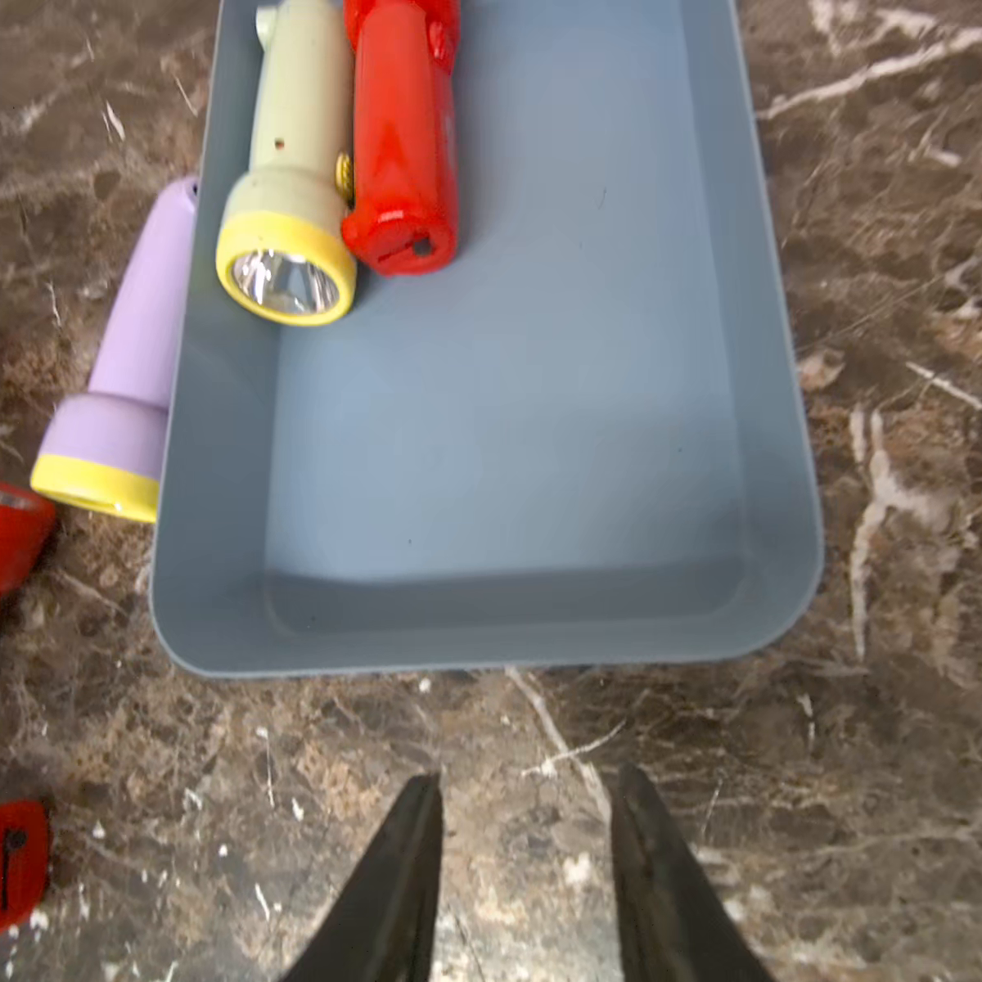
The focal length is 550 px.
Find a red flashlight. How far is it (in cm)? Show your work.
Location: (403, 227)
Edges: (353, 136), (454, 137)
Size in the image = sqrt((454 - 353)**2 + (137 - 136)**2) = 101 px
Real size ~ 3.5 cm
Depth = focal length * real size / size in the image = 550 * 3.5 / 101 = 19.1 cm
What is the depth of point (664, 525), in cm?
17.6
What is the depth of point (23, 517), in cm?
20.8
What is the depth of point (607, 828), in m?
0.162
